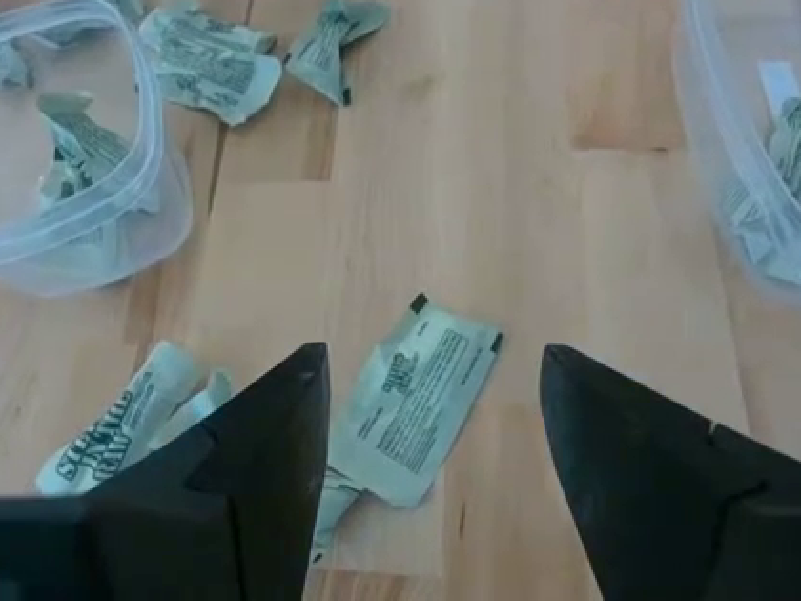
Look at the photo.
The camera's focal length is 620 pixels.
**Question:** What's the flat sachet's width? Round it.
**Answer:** 3 cm.

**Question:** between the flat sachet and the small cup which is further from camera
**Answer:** The small cup.

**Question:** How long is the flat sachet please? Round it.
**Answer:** 6 cm.

